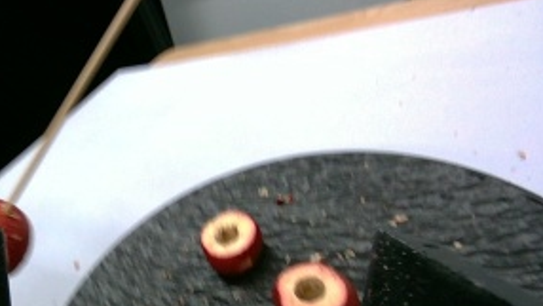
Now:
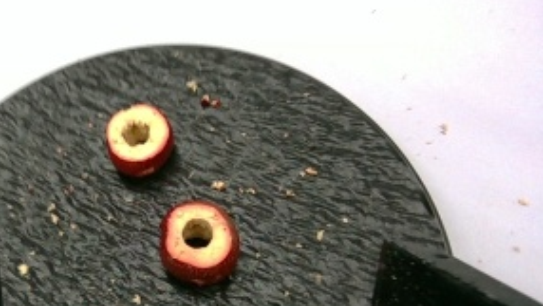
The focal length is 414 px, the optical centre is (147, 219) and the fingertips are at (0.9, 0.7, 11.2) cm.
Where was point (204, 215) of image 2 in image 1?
[310, 271]
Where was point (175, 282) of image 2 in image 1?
out of view
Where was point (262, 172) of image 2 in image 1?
[354, 238]
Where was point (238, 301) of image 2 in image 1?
out of view
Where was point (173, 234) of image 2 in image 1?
[286, 295]
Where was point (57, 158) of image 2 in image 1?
[163, 280]
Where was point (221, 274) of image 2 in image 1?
out of view
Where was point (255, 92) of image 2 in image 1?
[321, 179]
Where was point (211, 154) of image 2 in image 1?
[301, 237]
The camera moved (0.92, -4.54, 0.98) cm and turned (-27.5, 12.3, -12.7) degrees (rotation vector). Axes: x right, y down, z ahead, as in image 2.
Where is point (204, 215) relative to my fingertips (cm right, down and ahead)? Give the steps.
In image 1: (310, 271)
Lens distortion: small
Corrected for the turn = (310, 271) rotated by (27.5, -12.3, 12.7) degrees = (225, 95)
Shift in y = 95 - 215 = -120 px
Pixels from centre = 95 - 219 = -124 px
Depth = (focal length · move down - pixels from centre · move ahead) / shift = (414 · (-4.54) - (-124) · 0.98) / (-120) = (-1879.56 - (-121.52)) / (-120) = -1758.04 / (-120) = 14.7 cm
Right of the camera = (x - centre x) · depth / focal length = (204 - 147) · 14.7 / 414 = 2.0 cm
Down from the camera = (y - centre y) · depth / focal length = (215 - 219) · 14.7 / 414 = -0.1 cm
Offset = (right, down, depth) - fingertips = (2.0, -0.1, 14.7) - (0.9, 0.7, 11.2) = (1.1, -0.8, 3.5) cm
Between the fingers? no
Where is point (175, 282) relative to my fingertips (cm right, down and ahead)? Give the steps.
In image 1: out of view, so can't triangulate
Depth by eye ≈ 16.1 cm
Right of the camera = (x - centre x) · depth / focal length = (175 - 147) · 16.1 / 414 = 1.1 cm
Down from the camera = (y - centre y) · depth / focal length = (282 - 219) · 16.1 / 414 = 2.5 cm
Offset = (right, down, depth) - fingertips = (1.1, 2.5, 16.1) - (0.9, 0.7, 11.2) = (0.2, 1.8, 4.9) cm
Between the fingers? no
